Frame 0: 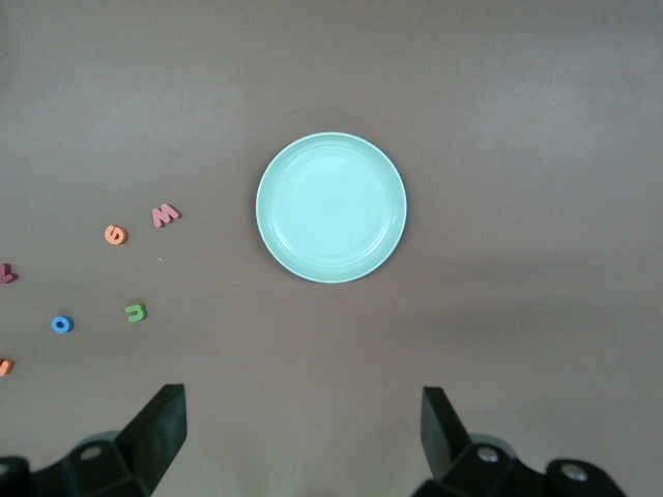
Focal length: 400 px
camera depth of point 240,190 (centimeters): 54.8
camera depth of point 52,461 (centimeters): 62.1
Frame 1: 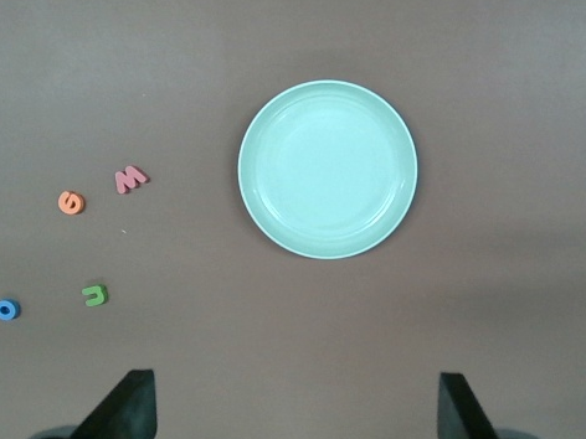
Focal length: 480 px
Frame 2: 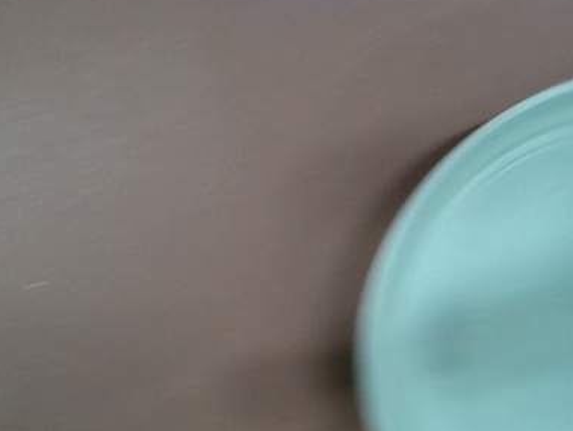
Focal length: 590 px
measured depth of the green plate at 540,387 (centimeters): 22.4
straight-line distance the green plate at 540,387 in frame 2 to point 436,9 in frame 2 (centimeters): 15.4
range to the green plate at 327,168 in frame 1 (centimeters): 55.1
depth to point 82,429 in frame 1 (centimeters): 12.1
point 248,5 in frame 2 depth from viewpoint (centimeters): 22.1
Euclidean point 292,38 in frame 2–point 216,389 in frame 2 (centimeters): 14.0
